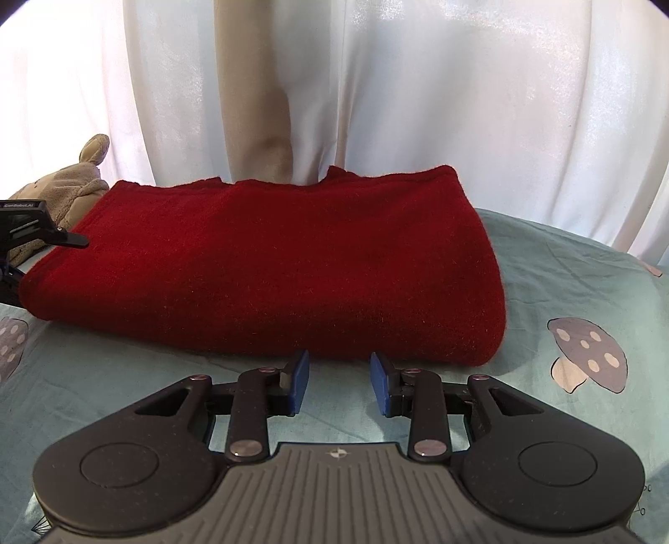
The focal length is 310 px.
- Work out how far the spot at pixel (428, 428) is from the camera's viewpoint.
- 64 mm
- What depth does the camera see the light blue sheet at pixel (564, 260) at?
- 317 mm
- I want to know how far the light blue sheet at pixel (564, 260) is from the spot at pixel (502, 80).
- 228 mm
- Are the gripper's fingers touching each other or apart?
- Apart
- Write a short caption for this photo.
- A robot gripper faces a red cloth lying on a mushroom-print bed sheet in front of pale curtains.
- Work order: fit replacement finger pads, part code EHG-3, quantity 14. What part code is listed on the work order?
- EHG-3
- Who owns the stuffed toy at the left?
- The photo can't show who owns it.
